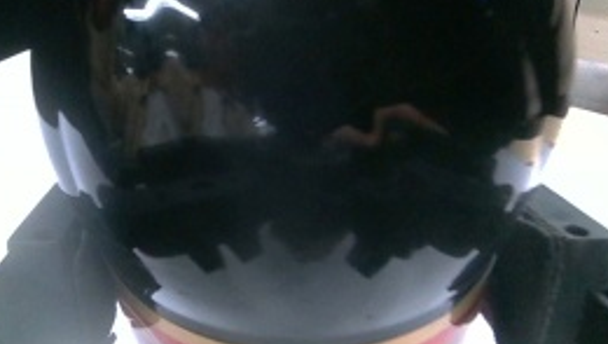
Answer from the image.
> Which sits further from the lens, the point at (22, 106) or the glossy black bottle at (305, 47)?
The point at (22, 106)
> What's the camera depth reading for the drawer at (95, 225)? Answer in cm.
Drawer not found
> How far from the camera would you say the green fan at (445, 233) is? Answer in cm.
Can't see any green fan
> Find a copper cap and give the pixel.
Copper cap not found
